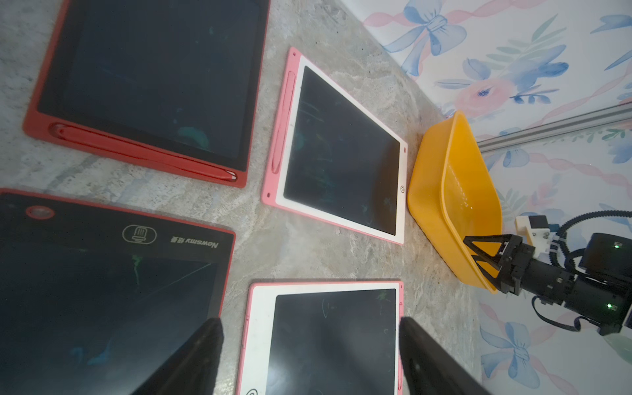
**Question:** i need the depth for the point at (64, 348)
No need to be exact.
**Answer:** About 14 centimeters.

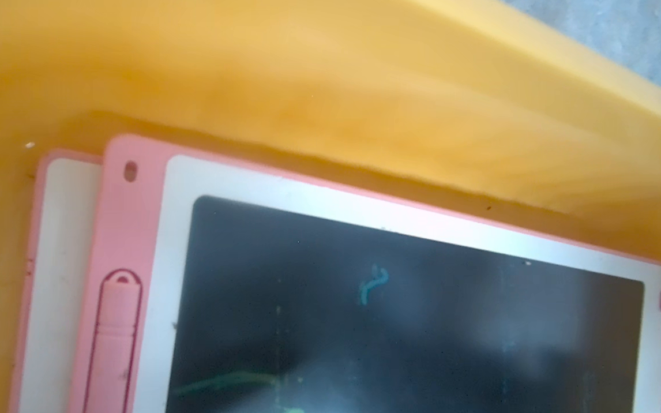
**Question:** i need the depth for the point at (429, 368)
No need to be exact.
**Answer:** About 14 centimeters.

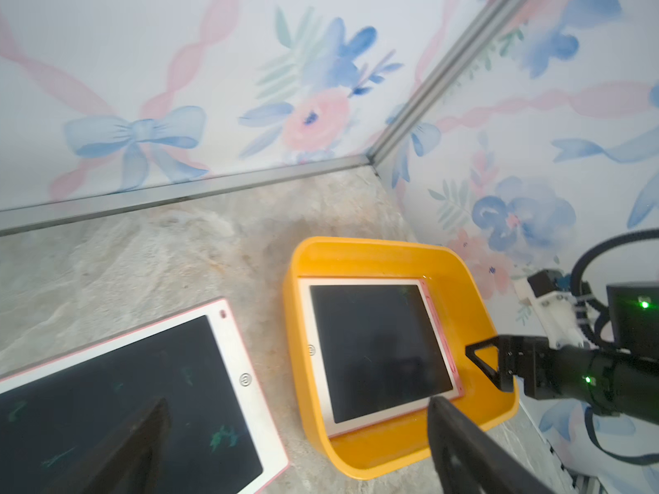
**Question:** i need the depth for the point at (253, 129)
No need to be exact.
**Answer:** About 39 centimeters.

